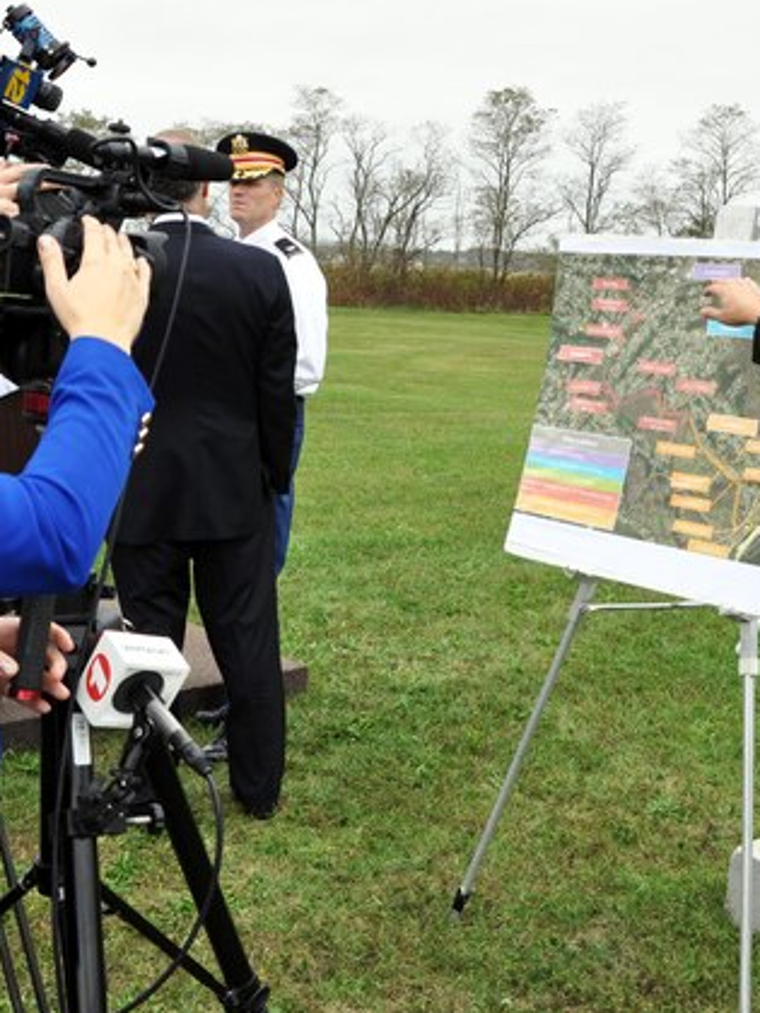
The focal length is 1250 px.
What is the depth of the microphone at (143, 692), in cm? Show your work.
Opposite edges: (74, 698), (207, 752)
True span across the line of sight ≈ 25.8 cm
Apparent span = √((207 - 74)² + (752 - 698)²) = 144 px
Depth = focal length × true span / apparent span = 1250 × 25.8 / 144 = 224.0 cm
